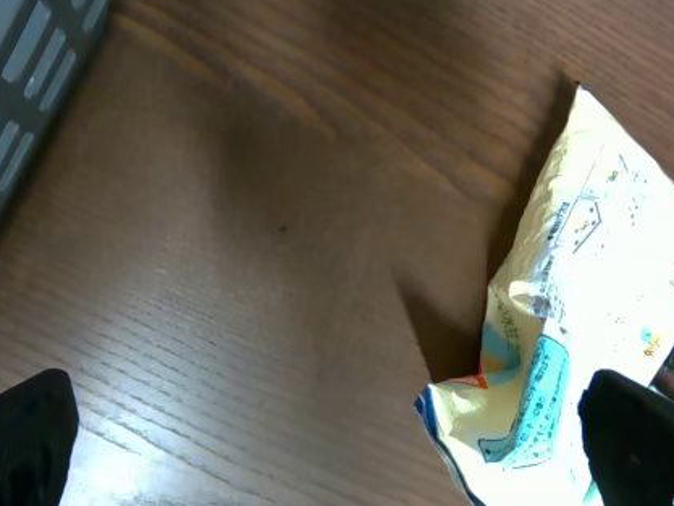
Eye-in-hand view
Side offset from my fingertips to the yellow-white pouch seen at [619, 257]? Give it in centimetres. It's 14.2 cm to the right.
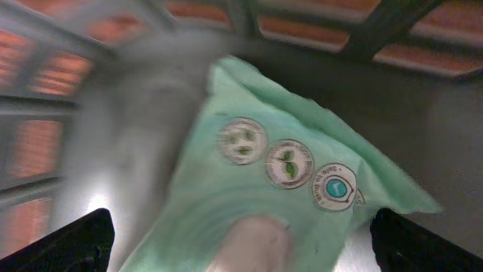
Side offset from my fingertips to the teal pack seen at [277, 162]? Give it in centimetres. It's 1.3 cm to the right.
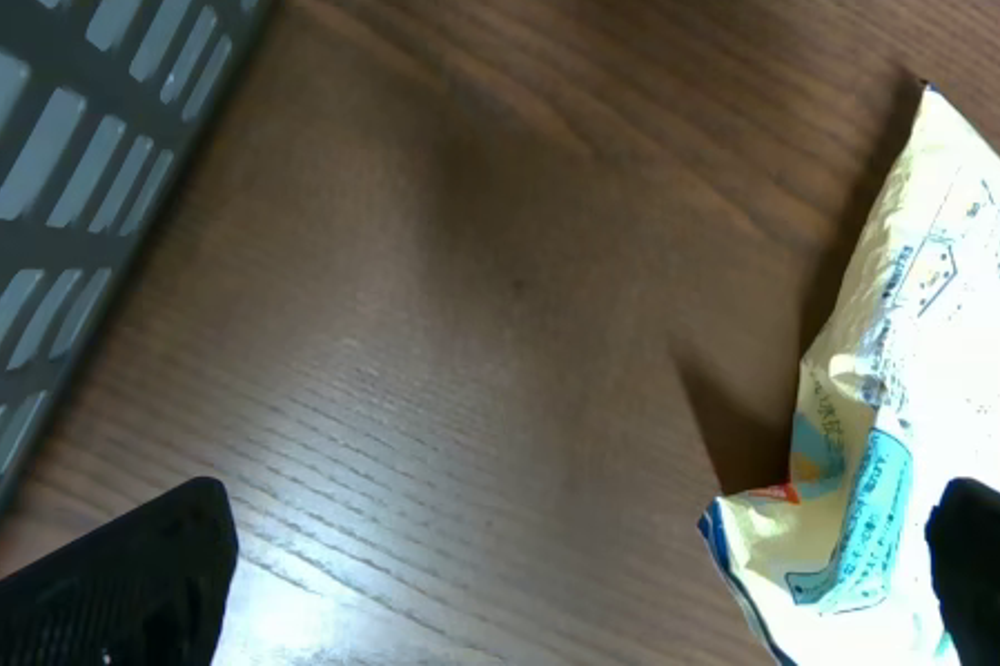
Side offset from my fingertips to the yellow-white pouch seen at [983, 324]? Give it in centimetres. It's 14.2 cm to the right.
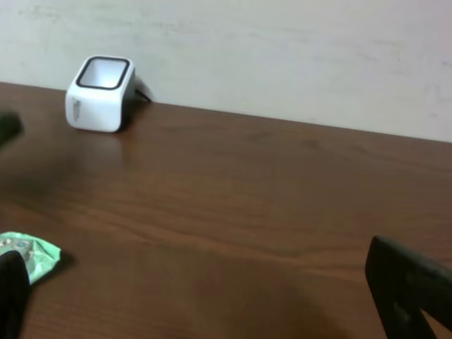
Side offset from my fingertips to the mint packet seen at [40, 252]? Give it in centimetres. It's 12.5 cm to the left.
